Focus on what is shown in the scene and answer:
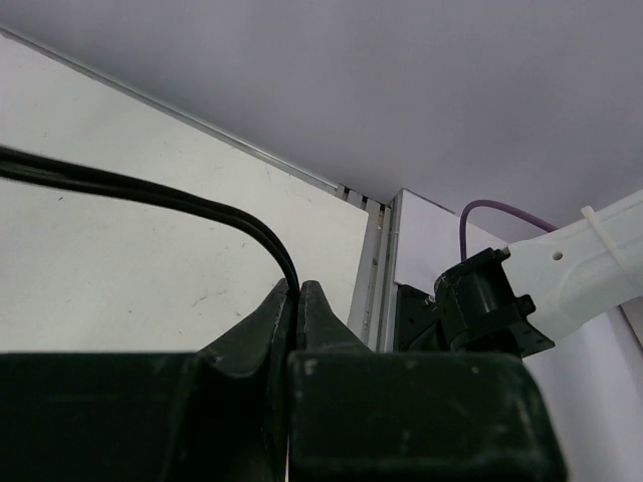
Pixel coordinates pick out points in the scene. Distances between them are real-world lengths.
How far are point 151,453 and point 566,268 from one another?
0.300 metres

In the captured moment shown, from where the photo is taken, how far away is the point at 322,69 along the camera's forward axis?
49.7 centimetres

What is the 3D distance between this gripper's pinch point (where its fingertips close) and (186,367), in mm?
115

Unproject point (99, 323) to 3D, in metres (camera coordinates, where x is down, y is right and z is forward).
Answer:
(0.062, -0.168, 0.308)

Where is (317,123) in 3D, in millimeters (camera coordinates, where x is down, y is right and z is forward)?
(-168, 6, 544)

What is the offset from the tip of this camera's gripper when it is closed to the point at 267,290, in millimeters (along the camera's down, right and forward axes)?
(29, -40, 243)

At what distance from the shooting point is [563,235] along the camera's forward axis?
0.277 metres

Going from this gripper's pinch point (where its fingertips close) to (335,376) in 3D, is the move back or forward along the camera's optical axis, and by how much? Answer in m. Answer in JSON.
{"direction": "back", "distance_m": 0.117}

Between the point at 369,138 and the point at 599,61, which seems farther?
the point at 369,138

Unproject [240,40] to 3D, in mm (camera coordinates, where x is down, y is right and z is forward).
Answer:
(-257, -92, 493)

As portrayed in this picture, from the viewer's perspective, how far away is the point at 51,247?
1.088ft

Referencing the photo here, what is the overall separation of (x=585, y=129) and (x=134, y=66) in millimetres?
595

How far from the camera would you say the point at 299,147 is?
1.874 feet

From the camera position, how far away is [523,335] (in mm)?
283

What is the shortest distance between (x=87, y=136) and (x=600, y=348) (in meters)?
0.718

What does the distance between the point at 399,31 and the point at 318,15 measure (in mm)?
95

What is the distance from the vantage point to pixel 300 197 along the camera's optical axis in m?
0.504

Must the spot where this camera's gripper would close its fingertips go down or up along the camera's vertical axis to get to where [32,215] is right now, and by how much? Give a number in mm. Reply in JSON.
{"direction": "up", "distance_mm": 43}

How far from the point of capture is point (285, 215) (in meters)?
0.472

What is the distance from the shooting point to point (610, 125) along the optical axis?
0.472m

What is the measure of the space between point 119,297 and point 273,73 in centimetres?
34.3

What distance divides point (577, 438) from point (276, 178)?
0.460m

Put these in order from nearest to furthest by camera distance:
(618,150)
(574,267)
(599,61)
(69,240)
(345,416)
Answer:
(345,416) < (574,267) < (69,240) < (599,61) < (618,150)

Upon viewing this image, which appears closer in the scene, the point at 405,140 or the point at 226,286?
the point at 226,286

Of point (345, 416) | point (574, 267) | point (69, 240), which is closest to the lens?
point (345, 416)

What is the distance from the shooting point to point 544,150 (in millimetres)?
510

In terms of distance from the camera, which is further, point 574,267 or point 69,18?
point 69,18
